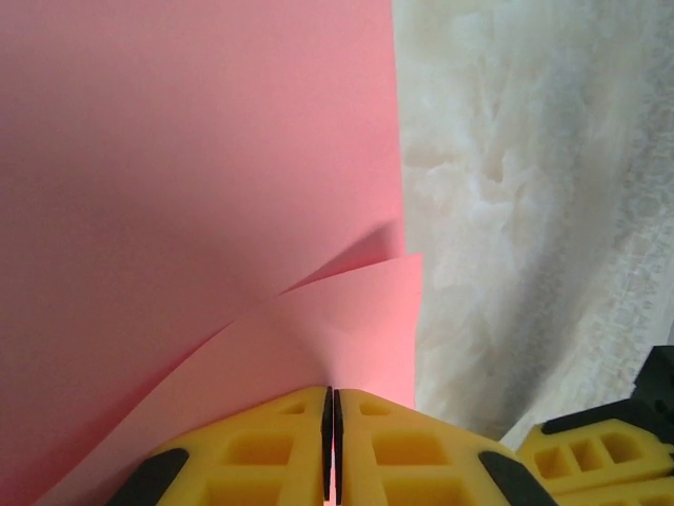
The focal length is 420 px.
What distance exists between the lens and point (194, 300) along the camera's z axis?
6.8 centimetres

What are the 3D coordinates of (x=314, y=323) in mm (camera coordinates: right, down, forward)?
(-3, 14, 87)

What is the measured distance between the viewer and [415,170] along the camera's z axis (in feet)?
0.326

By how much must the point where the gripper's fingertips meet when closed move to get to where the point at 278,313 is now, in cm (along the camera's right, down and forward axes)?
(-1.1, -2.3, -1.4)

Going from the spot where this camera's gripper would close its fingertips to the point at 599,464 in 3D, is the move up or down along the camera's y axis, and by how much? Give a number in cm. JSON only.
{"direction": "down", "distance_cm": 3.8}

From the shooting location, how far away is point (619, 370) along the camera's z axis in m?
0.354

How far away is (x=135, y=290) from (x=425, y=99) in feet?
0.245

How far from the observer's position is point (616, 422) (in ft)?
0.489

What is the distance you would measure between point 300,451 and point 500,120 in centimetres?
10.6

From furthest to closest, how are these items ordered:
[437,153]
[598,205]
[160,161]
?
1. [598,205]
2. [437,153]
3. [160,161]

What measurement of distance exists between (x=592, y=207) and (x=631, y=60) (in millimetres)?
68

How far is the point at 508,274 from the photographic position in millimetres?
149

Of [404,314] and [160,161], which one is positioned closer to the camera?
[160,161]

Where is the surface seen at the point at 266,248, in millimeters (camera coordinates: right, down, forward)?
(-11, -2, 75)

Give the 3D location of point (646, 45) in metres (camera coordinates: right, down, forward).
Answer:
(0.153, -0.102, 0.198)

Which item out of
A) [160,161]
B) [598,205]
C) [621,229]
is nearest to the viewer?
[160,161]

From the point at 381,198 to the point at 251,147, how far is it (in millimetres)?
35

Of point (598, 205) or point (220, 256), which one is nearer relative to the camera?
point (220, 256)

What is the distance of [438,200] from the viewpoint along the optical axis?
10.9 cm

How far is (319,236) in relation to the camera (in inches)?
3.29

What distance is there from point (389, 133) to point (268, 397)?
0.061 meters

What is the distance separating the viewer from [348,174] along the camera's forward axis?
0.085 metres

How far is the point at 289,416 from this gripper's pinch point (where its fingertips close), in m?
0.021

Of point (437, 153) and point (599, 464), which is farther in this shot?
point (599, 464)

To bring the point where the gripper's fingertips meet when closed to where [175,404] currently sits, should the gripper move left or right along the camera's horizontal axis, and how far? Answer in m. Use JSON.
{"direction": "left", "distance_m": 0.026}

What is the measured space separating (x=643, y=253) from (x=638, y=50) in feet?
0.578

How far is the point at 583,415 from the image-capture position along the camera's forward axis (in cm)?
15.5
